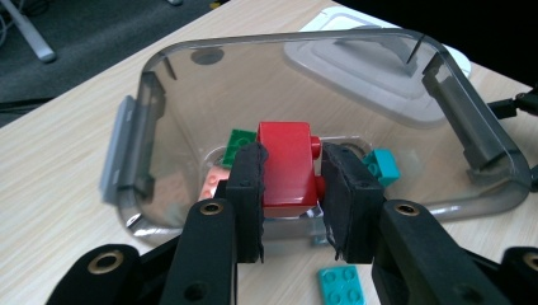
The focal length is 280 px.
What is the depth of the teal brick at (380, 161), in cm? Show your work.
True size ≈ 3.5 cm
Opposite edges: (372, 151), (395, 180)
Size in pixels = √((395 - 372)² + (180 - 151)²) = 37 px
Depth = focal length · true size / size in pixels = 280 · 3.5 / 37 = 26.5 cm
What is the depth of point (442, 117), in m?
0.247
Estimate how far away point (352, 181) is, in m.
0.079
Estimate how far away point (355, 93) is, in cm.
28.6
